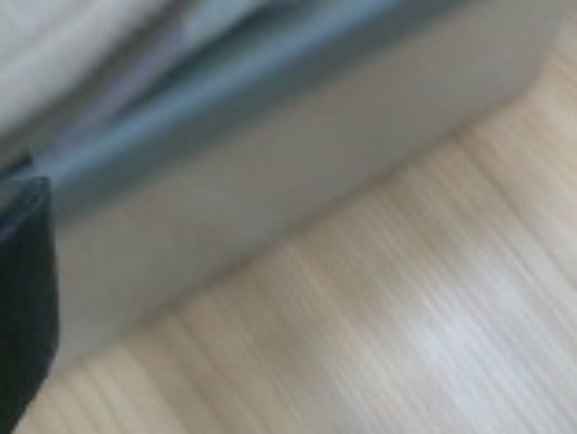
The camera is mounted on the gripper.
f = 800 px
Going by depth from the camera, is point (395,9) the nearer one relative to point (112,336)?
yes

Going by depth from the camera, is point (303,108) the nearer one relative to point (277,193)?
yes

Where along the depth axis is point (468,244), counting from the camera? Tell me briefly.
The camera is 228 millimeters from point (468,244).

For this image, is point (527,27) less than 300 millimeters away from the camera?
yes

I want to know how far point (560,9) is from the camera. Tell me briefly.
Maybe 216 millimeters.

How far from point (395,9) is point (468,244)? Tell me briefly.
Roughly 90 millimeters.

